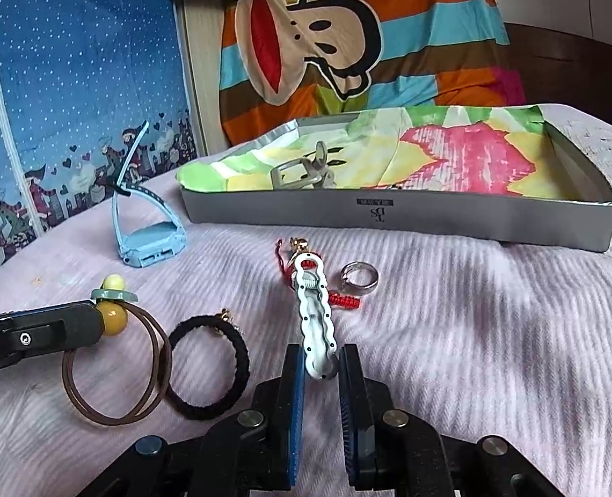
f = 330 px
Operator: what is distance of point x=118, y=417 to the camera
Robot: About 11.9 cm
Operator: What is the distance between the camera and point x=486, y=51?
Robot: About 103.2 cm
Operator: Give the depth of point x=177, y=376 relative to the camera.
Robot: About 14.3 cm
Operator: Check whether the distance from the camera to point x=64, y=254 exceeds 10 cm.
Robot: Yes
Operator: Estimate how far from the lens point x=246, y=211 is.
Robot: About 24.4 cm
